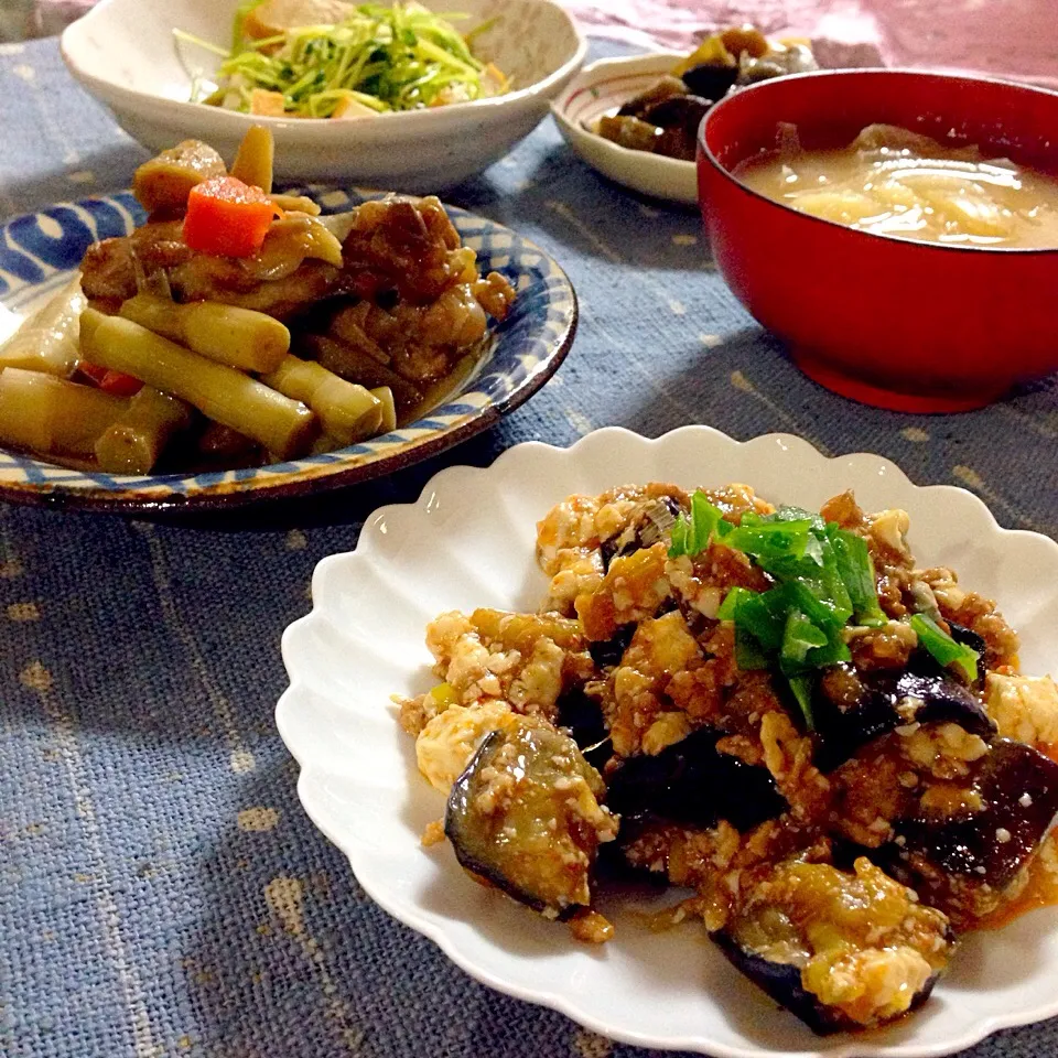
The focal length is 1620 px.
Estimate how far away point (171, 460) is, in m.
0.445
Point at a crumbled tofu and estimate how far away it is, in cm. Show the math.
Position in the image: (457, 740)
Endpoints: (421, 772), (500, 701)
Size in pixels = √((500 − 421)² + (772 − 701)²) = 106 px
Physical size ≈ 2.2 cm
Depth = focal length × physical size ÷ size in pixels = 1620 × 2.2 ÷ 106 = 33.6 cm
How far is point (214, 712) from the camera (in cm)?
38.3
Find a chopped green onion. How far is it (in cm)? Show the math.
Position in the image: (857, 575)
Endpoints: (835, 526), (875, 627)
Size in pixels = √((875 − 835)² + (627 − 526)²) = 109 px
Physical size ≈ 2.3 cm
Depth = focal length × physical size ÷ size in pixels = 1620 × 2.3 ÷ 109 = 34.2 cm
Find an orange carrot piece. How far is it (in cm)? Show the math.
Position in the image: (227, 217)
Endpoints: (184, 220), (274, 215)
Size in pixels = √((274 − 184)² + (220 − 215)²) = 90 px
Physical size ≈ 2.5 cm
Depth = focal length × physical size ÷ size in pixels = 1620 × 2.5 ÷ 90 = 45.0 cm
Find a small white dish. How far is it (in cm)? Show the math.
Position in the image: (607, 99)
Endpoints: (586, 66), (669, 201)
Size in pixels = √((669 − 586)² + (201 − 66)²) = 158 px
Physical size ≈ 6.4 cm
Depth = focal length × physical size ÷ size in pixels = 1620 × 6.4 ÷ 158 = 65.6 cm
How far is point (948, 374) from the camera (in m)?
0.468
